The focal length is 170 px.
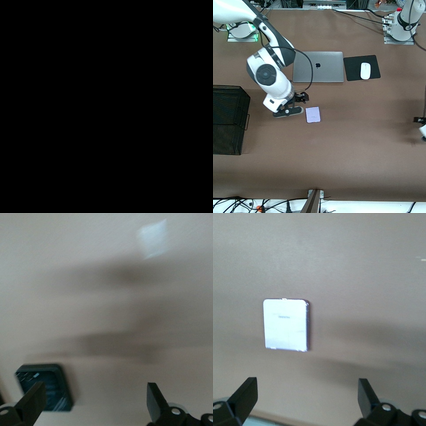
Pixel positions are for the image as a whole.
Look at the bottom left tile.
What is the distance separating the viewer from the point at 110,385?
25.5 centimetres

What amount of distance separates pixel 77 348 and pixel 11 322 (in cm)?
9.9

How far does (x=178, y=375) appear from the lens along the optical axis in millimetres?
231

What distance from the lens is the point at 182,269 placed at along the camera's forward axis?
0.182 metres

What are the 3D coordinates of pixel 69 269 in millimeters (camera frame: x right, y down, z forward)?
(-43, -58, 199)

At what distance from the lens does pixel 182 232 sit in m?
0.169

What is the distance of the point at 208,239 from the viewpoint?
16.8 centimetres

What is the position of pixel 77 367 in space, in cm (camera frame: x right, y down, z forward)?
(-4.3, 7.2, 25.3)

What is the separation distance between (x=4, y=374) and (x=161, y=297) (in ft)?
0.893

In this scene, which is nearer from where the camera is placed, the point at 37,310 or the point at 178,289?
the point at 178,289

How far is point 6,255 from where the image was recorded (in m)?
0.204

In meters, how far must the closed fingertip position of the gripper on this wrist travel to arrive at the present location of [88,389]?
0.112

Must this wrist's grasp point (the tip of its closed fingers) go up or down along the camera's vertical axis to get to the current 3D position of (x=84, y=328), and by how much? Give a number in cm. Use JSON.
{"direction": "up", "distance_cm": 5.3}

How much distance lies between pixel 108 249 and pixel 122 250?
15 millimetres

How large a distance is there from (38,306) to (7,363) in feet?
0.397

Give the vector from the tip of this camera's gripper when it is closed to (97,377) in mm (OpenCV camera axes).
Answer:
(-5, 21, 89)

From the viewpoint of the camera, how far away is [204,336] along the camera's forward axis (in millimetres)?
205

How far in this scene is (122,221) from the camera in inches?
6.81

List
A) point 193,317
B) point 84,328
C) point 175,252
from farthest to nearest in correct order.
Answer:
point 84,328 → point 193,317 → point 175,252

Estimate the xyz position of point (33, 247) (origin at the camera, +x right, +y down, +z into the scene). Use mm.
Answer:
(-83, -82, 196)

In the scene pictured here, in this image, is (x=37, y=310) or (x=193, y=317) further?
(x=37, y=310)

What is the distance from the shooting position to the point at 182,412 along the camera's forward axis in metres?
0.102

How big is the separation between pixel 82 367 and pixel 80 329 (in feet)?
0.198

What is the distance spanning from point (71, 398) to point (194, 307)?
22.7 centimetres

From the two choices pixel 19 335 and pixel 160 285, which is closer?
pixel 160 285

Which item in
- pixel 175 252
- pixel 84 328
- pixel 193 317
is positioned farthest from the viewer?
pixel 84 328

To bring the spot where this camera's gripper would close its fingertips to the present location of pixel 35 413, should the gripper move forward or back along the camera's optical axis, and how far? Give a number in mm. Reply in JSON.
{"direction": "back", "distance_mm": 35}
